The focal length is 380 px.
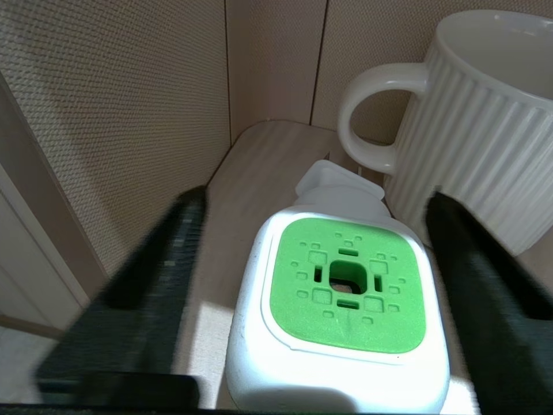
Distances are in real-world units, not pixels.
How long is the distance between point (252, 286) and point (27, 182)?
77 mm

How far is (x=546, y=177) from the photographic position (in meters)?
0.144

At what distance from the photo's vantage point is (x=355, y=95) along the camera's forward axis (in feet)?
0.584

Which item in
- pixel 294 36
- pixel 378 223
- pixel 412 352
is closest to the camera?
pixel 412 352

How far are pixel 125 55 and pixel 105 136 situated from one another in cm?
2.8

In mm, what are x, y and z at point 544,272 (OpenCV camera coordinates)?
(143, 35, 194)

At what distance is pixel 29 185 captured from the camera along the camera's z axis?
4.46 inches

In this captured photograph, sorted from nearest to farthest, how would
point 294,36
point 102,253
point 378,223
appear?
point 378,223, point 102,253, point 294,36

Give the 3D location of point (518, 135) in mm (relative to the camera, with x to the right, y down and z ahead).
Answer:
(90, -27, 135)

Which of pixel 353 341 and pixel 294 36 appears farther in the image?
pixel 294 36

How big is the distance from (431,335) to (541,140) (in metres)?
0.097

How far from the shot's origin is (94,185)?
127 mm

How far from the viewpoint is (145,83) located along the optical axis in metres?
0.144

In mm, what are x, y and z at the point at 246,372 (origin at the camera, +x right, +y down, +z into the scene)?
(-6, 34, 77)

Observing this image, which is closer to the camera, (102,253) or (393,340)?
(393,340)

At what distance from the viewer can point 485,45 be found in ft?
0.600

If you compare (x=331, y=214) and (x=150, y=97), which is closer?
(x=331, y=214)

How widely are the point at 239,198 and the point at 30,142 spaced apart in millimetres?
131

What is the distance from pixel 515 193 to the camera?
15.2 cm

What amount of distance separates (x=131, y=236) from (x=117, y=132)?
0.047 metres

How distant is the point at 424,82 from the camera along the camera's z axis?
162 millimetres

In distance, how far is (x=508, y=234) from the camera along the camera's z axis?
17.2 cm
